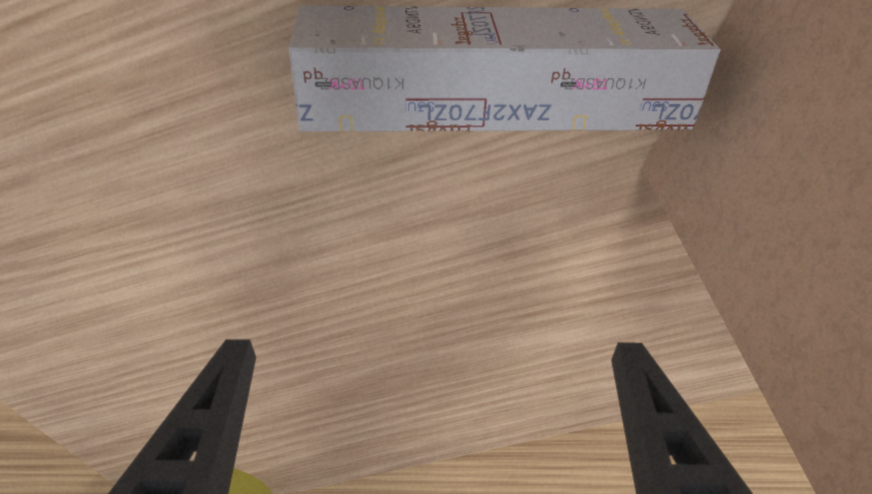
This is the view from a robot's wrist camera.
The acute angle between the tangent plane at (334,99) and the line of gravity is 90°.
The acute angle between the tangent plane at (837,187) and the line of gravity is 0°.
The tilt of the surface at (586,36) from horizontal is 90°.
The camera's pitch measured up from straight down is 42°.
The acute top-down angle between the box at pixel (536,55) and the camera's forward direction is 84°.
